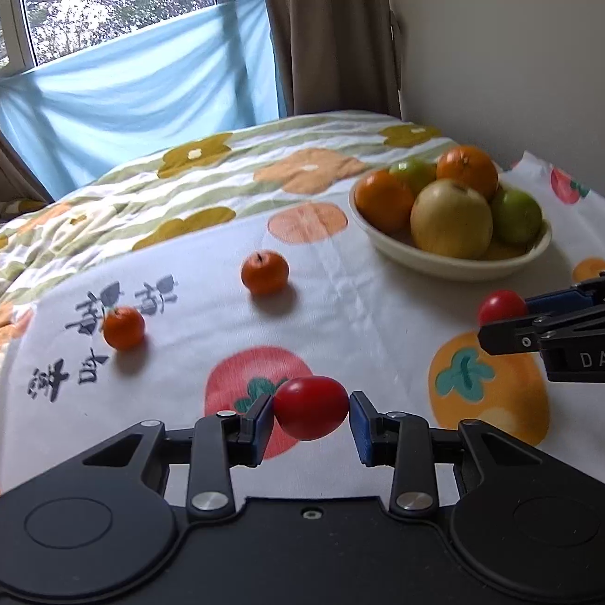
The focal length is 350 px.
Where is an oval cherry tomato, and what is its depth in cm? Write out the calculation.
Position in the image: (312, 406)
Endpoints: (306, 376), (316, 438)
Size in pixels = sqrt((316 - 306)^2 + (438 - 376)^2) = 63 px
Actual size ≈ 2.7 cm
Depth = focal length * actual size / size in pixels = 350 * 2.7 / 63 = 15.0 cm
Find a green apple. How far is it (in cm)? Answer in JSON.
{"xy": [516, 213], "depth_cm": 26.2}
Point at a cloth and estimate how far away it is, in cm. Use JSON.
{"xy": [335, 47], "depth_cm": 112.4}
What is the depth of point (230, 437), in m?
0.10
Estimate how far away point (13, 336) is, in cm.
28.1
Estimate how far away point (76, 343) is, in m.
0.28
